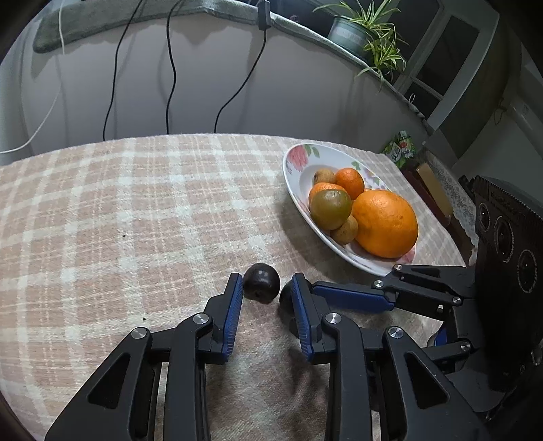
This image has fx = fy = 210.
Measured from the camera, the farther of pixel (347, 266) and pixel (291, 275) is pixel (347, 266).
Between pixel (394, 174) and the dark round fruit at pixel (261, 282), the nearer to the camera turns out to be the dark round fruit at pixel (261, 282).
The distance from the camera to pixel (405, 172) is 0.752 metres.
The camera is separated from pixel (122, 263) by 0.111 metres.
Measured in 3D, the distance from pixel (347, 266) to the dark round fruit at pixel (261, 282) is 0.096 metres.
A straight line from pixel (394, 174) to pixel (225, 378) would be 0.499 metres long.
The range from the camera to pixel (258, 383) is 0.098 metres.
